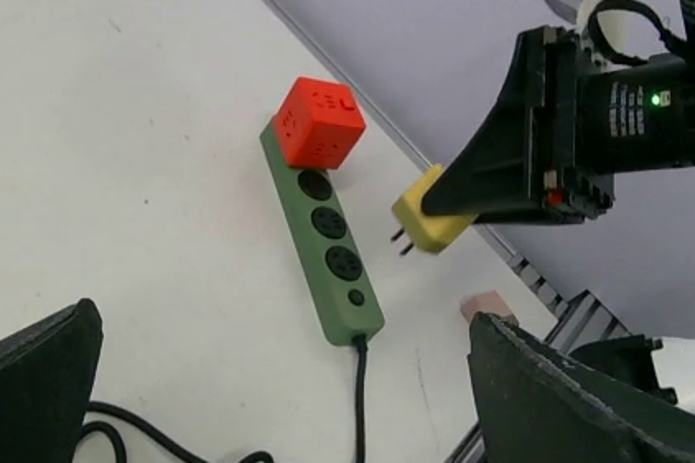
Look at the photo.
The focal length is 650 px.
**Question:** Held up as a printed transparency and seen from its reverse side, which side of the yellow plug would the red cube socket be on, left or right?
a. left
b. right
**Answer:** b

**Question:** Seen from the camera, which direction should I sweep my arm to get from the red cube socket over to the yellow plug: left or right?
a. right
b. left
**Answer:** a

